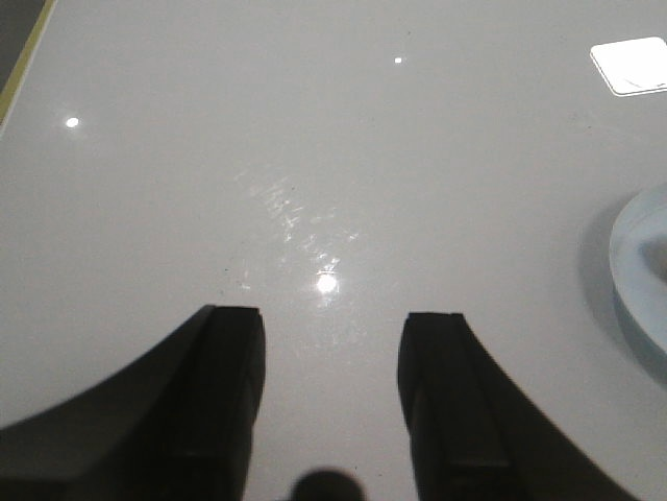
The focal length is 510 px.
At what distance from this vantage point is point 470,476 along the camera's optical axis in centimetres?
7.1

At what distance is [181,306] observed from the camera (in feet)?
1.342

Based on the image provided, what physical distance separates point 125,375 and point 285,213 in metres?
0.371

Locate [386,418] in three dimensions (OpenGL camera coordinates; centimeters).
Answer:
(3.4, -12.6, -34.0)

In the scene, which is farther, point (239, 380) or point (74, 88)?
point (74, 88)

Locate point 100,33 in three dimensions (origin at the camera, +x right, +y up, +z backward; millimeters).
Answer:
(-302, 250, -666)

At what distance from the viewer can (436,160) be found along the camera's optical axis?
1.542ft

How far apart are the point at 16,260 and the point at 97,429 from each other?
1.515 ft

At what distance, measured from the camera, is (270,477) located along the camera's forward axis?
1.074 feet

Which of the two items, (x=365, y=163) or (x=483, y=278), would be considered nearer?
(x=483, y=278)

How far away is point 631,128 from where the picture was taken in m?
0.465

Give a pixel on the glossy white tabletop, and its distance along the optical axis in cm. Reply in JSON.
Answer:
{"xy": [313, 158], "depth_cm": 49.0}

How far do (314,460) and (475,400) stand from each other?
0.906ft

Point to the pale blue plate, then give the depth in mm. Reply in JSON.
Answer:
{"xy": [642, 270], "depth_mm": 380}

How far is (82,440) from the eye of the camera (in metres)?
0.066

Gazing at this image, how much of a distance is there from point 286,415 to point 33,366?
0.202 m

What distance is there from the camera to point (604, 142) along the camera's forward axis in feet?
1.507

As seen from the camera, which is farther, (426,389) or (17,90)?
(17,90)

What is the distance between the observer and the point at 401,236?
42.4cm
